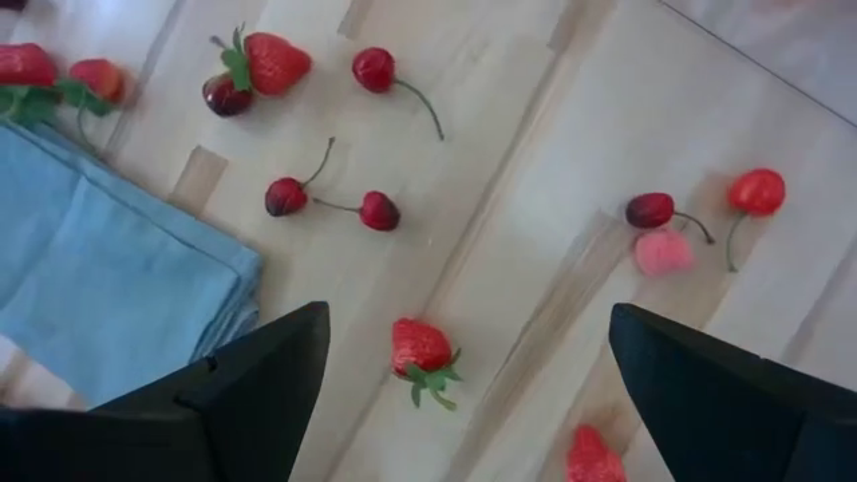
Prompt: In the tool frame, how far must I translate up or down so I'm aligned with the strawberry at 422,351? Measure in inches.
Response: 2.9 down

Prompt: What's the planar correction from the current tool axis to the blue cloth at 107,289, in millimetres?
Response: 201 left; 56 down

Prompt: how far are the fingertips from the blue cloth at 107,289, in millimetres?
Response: 247

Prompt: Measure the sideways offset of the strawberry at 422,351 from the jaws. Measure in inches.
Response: 0.6 left

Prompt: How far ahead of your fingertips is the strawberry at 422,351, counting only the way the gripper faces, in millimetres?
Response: 95

